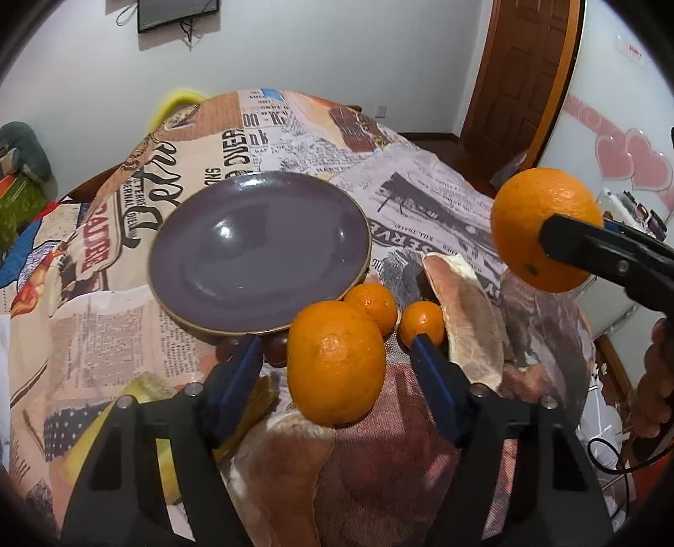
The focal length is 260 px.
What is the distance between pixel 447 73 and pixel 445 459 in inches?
89.42

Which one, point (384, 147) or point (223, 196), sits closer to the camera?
point (223, 196)

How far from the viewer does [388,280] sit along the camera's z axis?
0.20m

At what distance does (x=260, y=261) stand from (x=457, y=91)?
7.631ft

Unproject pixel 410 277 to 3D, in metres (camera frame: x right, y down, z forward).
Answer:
(0.058, 0.005, 0.202)

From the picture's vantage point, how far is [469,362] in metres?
0.13

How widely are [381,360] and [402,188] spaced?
0.25 m

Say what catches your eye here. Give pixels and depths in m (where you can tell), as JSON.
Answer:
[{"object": "mandarin", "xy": [335, 362], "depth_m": 0.089}, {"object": "wooden door", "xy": [525, 72]}]

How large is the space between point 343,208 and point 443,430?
209mm

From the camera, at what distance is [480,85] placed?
1452 millimetres

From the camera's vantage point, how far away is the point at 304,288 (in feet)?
0.61

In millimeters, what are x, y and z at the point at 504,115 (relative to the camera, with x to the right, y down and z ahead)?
(1268, -1191, 1408)

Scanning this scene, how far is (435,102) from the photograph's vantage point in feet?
5.42

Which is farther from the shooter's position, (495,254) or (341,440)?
(495,254)

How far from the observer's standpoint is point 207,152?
35.4cm

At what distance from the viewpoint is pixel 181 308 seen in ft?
0.51

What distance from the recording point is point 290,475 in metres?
0.10

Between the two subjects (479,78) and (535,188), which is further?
(479,78)
